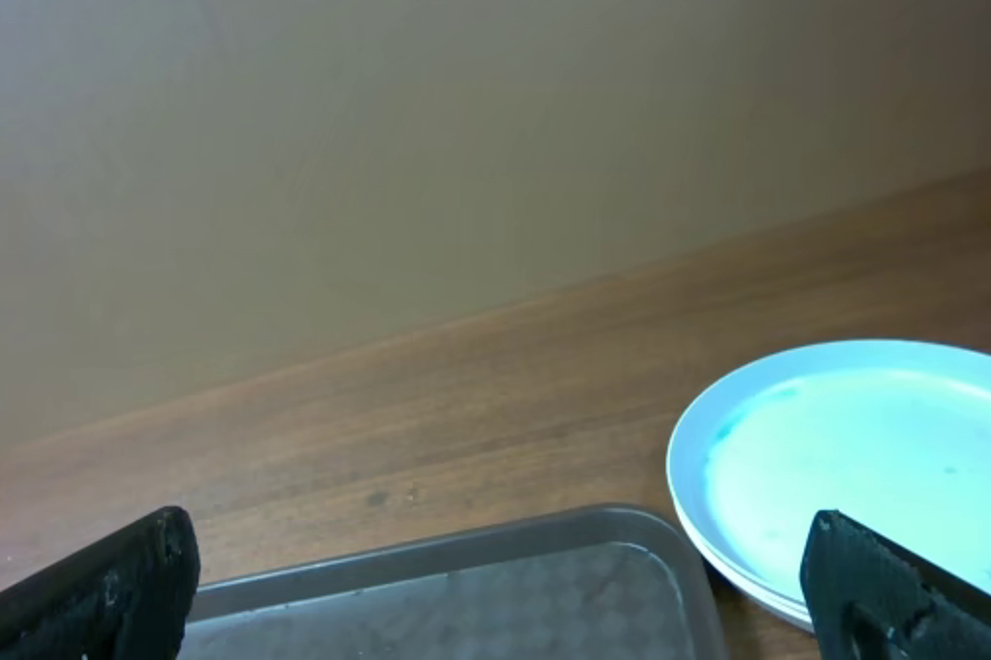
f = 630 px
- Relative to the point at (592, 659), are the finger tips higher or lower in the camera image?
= higher
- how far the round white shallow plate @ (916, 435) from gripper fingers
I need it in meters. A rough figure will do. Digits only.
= 0.31
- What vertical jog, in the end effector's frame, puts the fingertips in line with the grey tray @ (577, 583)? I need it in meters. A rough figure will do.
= 0.18 down
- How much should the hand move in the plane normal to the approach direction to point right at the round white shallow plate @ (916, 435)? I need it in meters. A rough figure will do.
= 0.21 to the right; 0.12 down
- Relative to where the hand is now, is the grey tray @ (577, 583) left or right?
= right
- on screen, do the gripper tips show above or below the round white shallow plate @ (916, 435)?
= below
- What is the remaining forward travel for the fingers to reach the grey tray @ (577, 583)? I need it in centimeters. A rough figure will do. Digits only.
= 15
